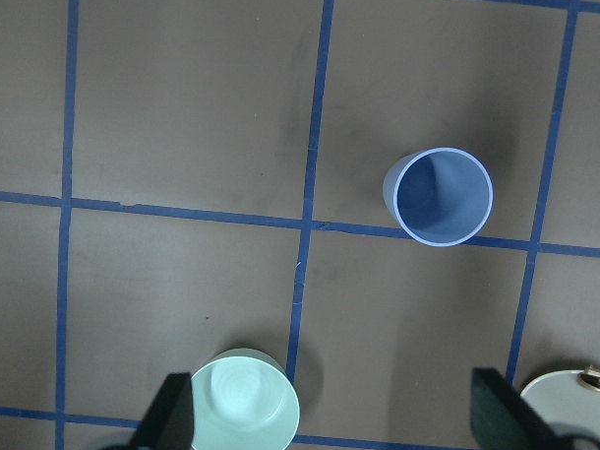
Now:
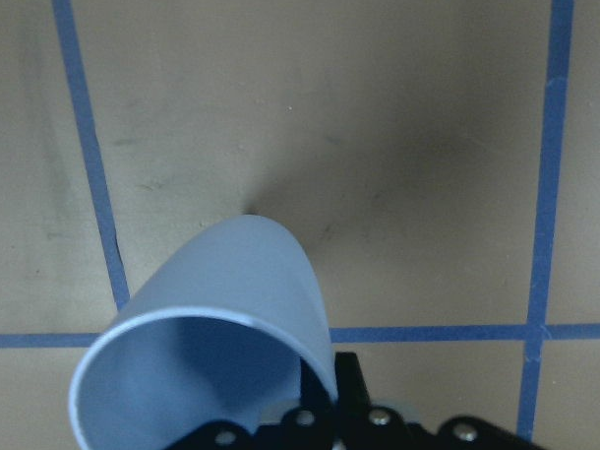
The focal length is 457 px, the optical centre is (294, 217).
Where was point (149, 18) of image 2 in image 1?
[368, 47]
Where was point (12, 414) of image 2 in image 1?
[210, 269]
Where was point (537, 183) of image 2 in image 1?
[543, 162]
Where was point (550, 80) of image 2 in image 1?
[553, 111]
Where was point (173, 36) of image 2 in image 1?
[378, 58]
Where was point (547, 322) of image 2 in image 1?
[540, 241]
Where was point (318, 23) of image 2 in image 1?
[451, 65]
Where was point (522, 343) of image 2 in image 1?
[526, 252]
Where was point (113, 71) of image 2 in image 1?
[342, 69]
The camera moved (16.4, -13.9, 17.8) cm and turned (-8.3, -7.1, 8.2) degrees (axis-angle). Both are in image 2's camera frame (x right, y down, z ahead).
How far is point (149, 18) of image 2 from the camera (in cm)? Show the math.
Same point in image 1: (368, 47)
Lens distortion: small
Corrected for the turn = (368, 47) rotated by (8.3, 7.1, -8.2) degrees = (402, -53)
Parallax in x = 402 - 149 = 253 px
Pixels from centre = 402 - 294 = 108 px
Depth = (focal length * move right - pixels from centre * move ahead) / parallax = (457 * 16.4 - 108 * 17.8) / 253 = (7494.8 - 1922.4) / 253 = 5572.4 / 253 = 22.0 cm
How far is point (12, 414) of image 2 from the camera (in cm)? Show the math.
Same point in image 1: (210, 269)
Lens distortion: small
Corrected for the turn = (210, 269) rotated by (8.3, 7.1, -8.2) degrees = (271, 210)
Parallax in x = 271 - 12 = 259 px
Pixels from centre = 271 - 294 = -23 px
Depth = (focal length * move right - pixels from centre * move ahead) / parallax = (457 * 16.4 - (-23) * 17.8) / 259 = (7494.8 - (-409.4)) / 259 = 7904.2 / 259 = 30.5 cm
